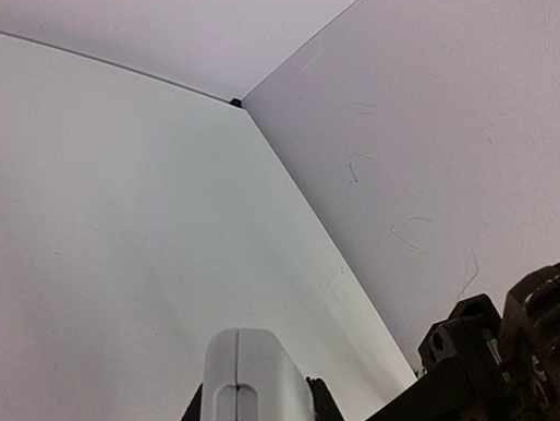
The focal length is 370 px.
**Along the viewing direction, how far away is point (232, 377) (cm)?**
6.2 cm

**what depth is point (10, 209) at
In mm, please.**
234 mm

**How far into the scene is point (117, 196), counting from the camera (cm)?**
34.5 cm

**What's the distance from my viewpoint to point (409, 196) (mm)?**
720 mm

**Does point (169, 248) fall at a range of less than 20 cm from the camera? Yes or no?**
no

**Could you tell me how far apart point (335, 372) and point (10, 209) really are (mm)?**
422 mm

